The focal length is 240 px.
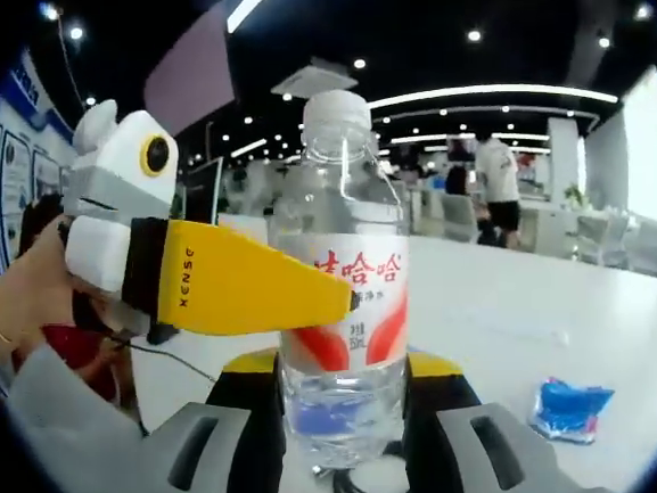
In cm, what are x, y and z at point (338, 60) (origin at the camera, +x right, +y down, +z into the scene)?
(10.0, -254.9, 260.2)

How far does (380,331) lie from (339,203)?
0.150 feet

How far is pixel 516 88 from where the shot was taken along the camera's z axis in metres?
2.19

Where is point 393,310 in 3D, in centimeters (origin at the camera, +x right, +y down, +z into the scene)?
(2.2, 2.2, 8.0)

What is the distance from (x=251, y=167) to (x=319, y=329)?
18.448ft

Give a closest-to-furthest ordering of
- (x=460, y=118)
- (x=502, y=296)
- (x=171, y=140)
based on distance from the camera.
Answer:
(x=171, y=140) → (x=502, y=296) → (x=460, y=118)

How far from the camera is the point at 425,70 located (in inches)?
106.89

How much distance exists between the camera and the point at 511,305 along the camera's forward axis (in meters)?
0.43

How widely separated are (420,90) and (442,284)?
13.780ft

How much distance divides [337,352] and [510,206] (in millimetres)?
2658

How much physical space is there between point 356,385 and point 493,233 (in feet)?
8.63

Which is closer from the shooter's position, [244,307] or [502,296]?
[244,307]

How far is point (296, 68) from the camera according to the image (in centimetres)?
245.7

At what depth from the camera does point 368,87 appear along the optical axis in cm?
343.0

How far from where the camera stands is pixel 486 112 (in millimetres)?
3740

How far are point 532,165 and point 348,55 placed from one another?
14.333ft

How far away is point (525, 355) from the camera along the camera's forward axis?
0.28 m

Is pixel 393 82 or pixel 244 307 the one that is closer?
pixel 244 307

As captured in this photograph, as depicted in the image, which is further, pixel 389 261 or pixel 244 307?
pixel 389 261

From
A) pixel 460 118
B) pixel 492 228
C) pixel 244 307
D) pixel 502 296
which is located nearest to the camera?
pixel 244 307

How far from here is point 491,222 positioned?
2095 mm

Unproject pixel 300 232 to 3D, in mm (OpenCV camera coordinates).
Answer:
(-9, -5, 80)

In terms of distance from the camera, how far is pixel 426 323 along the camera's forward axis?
1.436 feet
